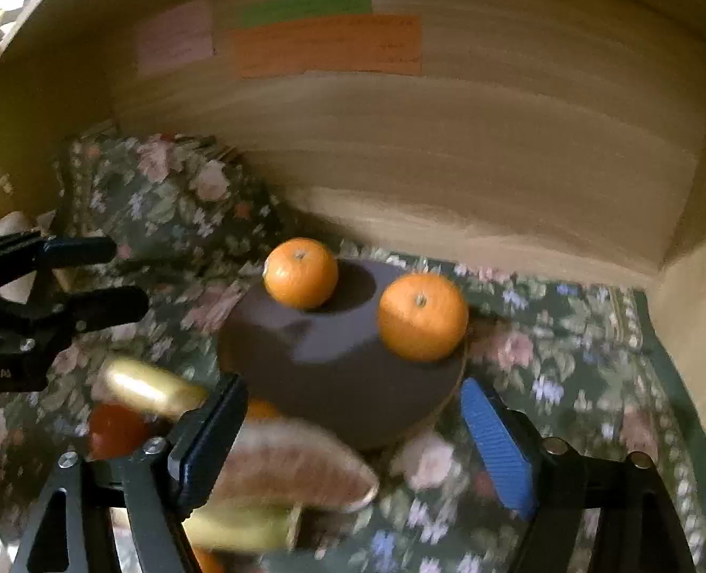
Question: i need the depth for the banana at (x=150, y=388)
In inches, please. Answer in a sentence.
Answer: Looking through the camera, the banana at (x=150, y=388) is about 7.5 in away.

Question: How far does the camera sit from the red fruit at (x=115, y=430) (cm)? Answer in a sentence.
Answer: From the lens, the red fruit at (x=115, y=430) is about 15.2 cm away.

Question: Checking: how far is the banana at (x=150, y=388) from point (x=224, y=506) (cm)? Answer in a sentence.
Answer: The estimated distance from point (x=224, y=506) to the banana at (x=150, y=388) is 10.6 cm.

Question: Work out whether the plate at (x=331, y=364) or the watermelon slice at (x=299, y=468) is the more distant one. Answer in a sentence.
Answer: Comparing how far the plate at (x=331, y=364) and the watermelon slice at (x=299, y=468) are from the camera, the farther is the plate.

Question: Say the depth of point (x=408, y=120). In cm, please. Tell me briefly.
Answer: In camera coordinates, point (x=408, y=120) has a depth of 29.1 cm.

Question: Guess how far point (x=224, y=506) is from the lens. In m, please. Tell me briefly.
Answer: Point (x=224, y=506) is at a depth of 0.132 m.

